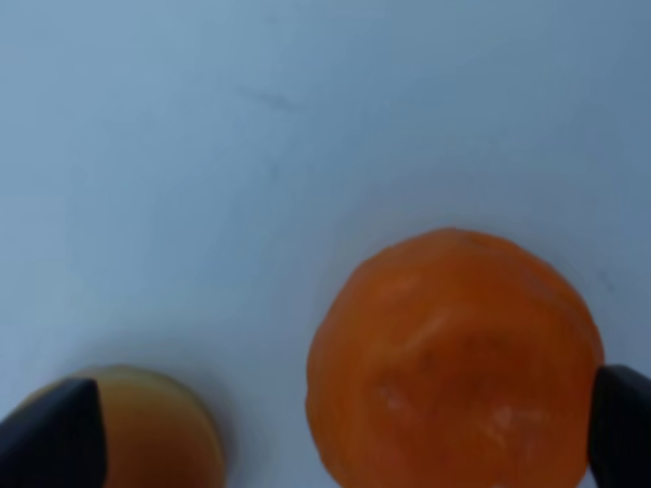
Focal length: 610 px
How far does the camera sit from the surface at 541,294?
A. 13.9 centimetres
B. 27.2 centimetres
A. 13.9 centimetres
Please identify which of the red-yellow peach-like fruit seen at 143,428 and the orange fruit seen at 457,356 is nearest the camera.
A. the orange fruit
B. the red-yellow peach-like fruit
A. the orange fruit
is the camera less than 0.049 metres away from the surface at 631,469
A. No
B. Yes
A. No
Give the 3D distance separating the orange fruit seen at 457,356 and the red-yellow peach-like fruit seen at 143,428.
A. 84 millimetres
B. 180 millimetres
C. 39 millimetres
A. 84 millimetres
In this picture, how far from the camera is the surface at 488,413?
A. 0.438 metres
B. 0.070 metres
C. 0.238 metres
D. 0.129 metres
D. 0.129 metres
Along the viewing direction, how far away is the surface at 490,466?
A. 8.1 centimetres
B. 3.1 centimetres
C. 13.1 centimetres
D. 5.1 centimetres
C. 13.1 centimetres
